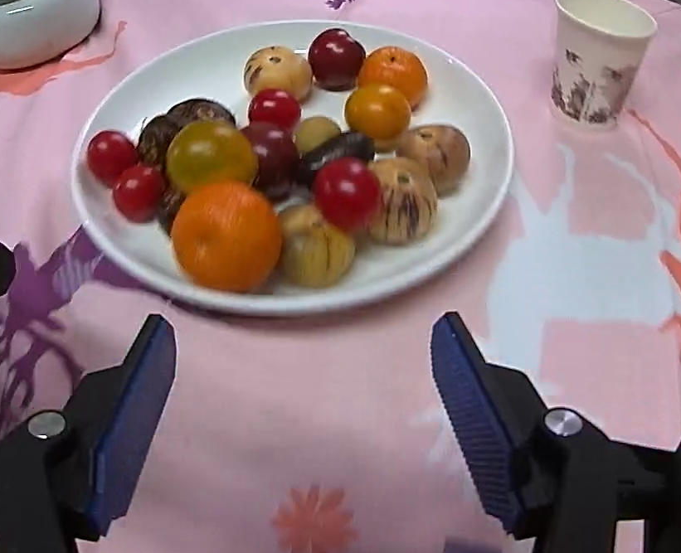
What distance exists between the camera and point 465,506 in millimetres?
185

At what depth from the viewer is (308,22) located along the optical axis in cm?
35.1

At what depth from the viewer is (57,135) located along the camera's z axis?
0.32 m

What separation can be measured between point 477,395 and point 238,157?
16.8 cm

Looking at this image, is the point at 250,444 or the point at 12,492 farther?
the point at 250,444

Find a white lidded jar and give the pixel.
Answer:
(35, 7)

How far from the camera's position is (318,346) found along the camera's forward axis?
0.755 feet

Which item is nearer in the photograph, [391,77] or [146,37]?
[391,77]

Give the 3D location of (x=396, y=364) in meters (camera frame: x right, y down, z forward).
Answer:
(0.025, 0.040, 0.225)

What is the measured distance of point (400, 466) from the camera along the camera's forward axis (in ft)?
0.65

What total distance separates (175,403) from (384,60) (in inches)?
9.33

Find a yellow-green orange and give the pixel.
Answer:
(213, 155)

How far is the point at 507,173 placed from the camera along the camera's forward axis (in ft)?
0.82

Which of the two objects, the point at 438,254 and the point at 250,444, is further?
the point at 438,254

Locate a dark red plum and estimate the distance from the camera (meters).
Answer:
(271,155), 0.241 meters

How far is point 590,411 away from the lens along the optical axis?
20.2cm

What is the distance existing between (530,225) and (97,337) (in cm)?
23.3

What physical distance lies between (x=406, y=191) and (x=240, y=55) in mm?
194

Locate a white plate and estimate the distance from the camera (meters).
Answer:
(178,66), 0.330 meters

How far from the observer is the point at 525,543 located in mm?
172

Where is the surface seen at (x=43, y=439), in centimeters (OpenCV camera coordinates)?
(-4.7, 2.9, 7.1)

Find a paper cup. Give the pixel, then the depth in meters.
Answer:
[600,60], 0.265 meters
